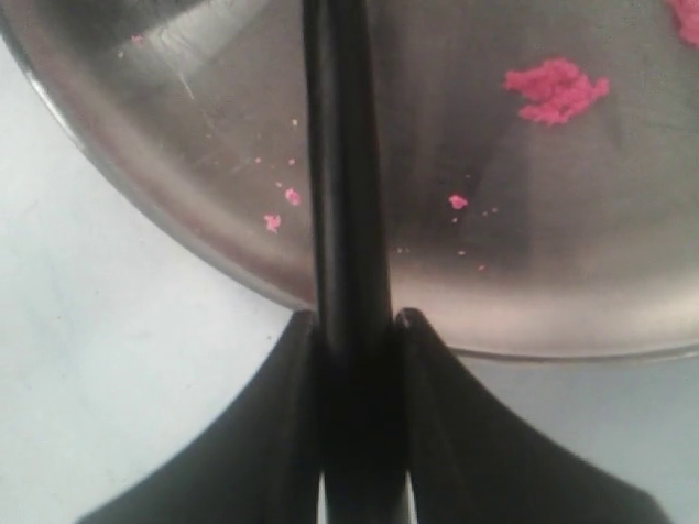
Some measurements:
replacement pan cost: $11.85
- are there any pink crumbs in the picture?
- yes, there are some pink crumbly bits.
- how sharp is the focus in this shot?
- a bit soft and blurry
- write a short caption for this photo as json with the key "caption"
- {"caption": "pink crumbly bits on a round metal surface, with a dark gripper in front"}
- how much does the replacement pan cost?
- the replacement pan costs $11.85.
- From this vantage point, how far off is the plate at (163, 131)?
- 0.131 m
